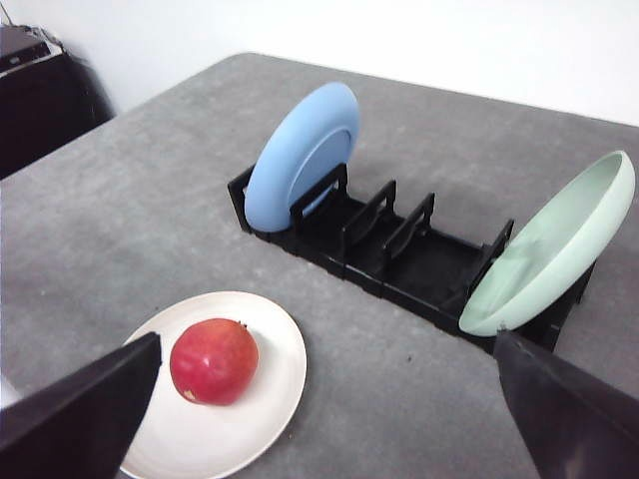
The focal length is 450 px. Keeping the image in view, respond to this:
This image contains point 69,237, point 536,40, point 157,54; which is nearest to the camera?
point 69,237

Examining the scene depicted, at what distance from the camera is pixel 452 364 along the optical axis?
1.442 feet

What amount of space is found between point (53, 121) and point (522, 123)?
1553mm

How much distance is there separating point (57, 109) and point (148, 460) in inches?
61.90

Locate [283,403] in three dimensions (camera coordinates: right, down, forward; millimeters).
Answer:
(-42, 154, 420)

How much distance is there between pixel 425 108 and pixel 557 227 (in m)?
0.419

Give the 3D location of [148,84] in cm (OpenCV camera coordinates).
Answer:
(-57.9, -49.6, 146.1)

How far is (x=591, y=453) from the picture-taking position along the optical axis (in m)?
0.080

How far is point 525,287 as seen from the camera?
326mm

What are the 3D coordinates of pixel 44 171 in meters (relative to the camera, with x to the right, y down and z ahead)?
(-0.500, -0.118, 0.799)

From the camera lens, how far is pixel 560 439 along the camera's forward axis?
0.291 ft

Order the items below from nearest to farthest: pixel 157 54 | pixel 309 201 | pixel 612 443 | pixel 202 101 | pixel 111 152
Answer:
pixel 612 443
pixel 309 201
pixel 111 152
pixel 202 101
pixel 157 54

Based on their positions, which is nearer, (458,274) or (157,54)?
(458,274)

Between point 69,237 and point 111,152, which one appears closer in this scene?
point 69,237

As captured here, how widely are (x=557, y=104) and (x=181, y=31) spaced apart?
0.946m

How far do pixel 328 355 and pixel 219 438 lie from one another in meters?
0.128

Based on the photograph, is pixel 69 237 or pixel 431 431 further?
pixel 69 237

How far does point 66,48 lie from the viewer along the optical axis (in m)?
1.651

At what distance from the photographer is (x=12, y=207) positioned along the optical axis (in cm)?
72.7

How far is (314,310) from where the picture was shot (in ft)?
1.667

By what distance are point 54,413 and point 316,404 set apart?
37.0 cm

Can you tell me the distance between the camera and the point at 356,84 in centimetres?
90.4

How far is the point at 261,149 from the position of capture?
77.3 centimetres
